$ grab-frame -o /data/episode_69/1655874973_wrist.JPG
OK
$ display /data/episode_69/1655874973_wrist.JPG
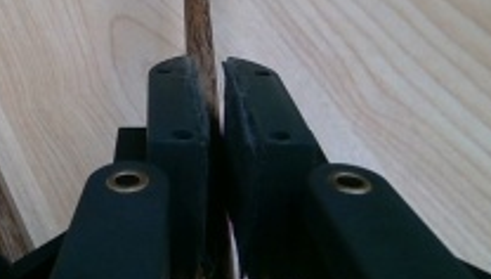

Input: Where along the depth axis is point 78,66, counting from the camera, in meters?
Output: 0.155 m
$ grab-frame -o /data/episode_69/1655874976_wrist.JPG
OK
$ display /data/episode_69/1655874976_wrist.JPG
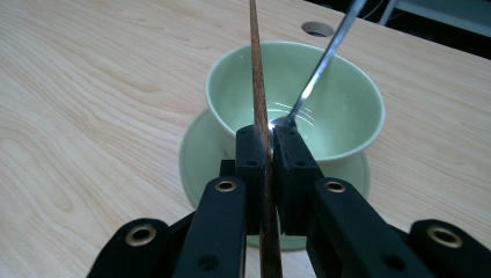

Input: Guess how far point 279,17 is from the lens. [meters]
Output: 0.400 m
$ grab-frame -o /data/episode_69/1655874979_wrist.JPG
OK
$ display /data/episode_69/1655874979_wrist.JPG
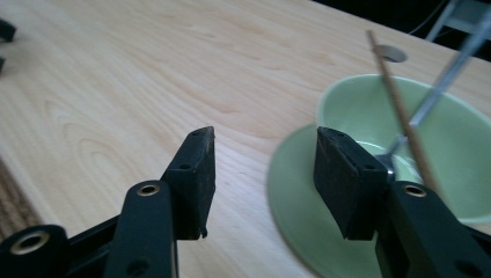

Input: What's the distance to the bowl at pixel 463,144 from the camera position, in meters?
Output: 0.179 m
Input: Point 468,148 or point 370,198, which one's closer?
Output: point 370,198
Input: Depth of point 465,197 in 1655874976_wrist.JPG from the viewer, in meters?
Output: 0.205 m
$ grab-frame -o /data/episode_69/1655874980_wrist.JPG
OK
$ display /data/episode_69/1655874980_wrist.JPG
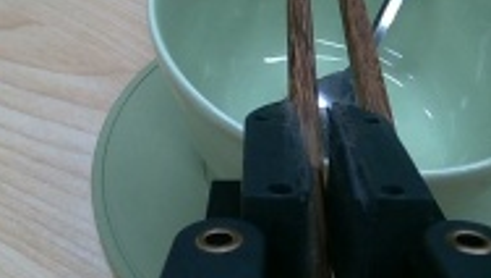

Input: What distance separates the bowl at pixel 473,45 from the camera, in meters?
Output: 0.193 m
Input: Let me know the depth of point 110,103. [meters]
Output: 0.222 m
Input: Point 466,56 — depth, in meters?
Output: 0.196 m
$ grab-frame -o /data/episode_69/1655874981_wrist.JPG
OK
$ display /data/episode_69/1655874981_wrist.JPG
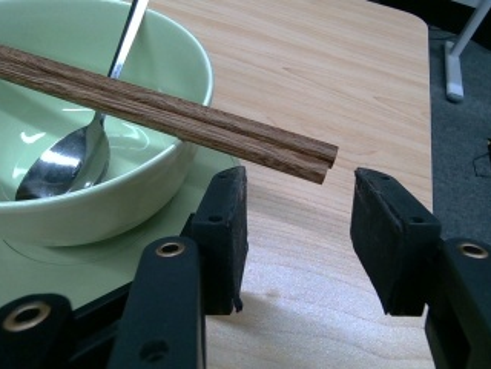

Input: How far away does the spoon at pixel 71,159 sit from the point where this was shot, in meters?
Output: 0.152 m
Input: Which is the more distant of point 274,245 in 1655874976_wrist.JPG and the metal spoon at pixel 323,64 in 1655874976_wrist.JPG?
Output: the metal spoon at pixel 323,64 in 1655874976_wrist.JPG
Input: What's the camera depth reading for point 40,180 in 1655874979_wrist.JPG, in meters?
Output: 0.200 m
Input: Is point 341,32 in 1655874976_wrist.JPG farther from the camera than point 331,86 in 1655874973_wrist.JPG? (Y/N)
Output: Y
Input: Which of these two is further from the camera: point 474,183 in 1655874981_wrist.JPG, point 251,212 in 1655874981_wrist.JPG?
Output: point 474,183 in 1655874981_wrist.JPG
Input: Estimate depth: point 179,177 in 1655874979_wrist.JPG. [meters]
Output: 0.073 m
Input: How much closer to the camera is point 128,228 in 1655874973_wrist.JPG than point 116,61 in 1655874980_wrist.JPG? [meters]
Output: 0.174 m
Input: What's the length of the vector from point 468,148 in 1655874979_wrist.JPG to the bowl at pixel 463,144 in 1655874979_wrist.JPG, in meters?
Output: 0.004 m
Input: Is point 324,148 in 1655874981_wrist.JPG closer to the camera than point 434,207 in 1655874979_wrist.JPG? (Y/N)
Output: N
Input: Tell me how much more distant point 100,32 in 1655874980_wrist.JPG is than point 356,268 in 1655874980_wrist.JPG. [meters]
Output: 0.169 m
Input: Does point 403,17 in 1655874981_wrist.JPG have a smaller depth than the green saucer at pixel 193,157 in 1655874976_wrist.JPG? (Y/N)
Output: N
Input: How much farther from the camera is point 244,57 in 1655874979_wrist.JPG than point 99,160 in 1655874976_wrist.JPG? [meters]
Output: 0.130 m
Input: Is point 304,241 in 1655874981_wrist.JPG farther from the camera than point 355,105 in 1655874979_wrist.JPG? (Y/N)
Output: N
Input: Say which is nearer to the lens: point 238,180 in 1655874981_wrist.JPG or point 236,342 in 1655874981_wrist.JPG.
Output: point 238,180 in 1655874981_wrist.JPG
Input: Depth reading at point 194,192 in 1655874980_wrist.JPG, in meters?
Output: 0.192 m
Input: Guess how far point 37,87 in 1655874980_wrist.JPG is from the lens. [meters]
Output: 0.226 m
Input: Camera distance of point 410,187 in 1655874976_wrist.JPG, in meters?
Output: 0.207 m
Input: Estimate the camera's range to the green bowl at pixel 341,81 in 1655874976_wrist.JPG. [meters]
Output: 0.203 m
